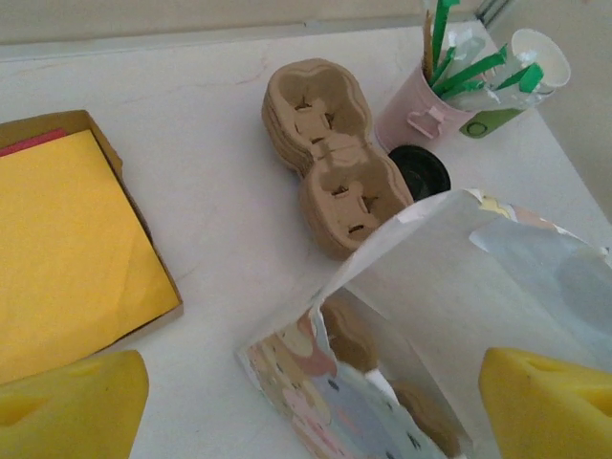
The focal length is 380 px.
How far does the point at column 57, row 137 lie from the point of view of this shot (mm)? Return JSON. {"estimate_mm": 359}
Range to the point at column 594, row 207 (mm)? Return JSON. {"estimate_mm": 610}
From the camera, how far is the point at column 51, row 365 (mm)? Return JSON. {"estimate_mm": 301}
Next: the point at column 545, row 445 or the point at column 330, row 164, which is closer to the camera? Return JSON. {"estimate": "point at column 545, row 445"}
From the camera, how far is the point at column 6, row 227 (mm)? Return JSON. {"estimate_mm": 325}
